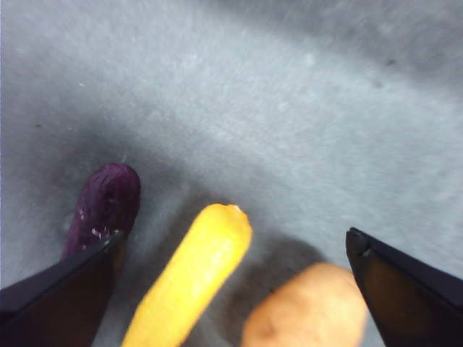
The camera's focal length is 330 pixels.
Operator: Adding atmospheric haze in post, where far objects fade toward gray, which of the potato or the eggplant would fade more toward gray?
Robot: the eggplant
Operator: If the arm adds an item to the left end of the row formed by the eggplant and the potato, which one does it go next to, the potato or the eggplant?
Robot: the eggplant
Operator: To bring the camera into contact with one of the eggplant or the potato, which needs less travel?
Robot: the potato
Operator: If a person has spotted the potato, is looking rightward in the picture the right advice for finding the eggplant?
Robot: no
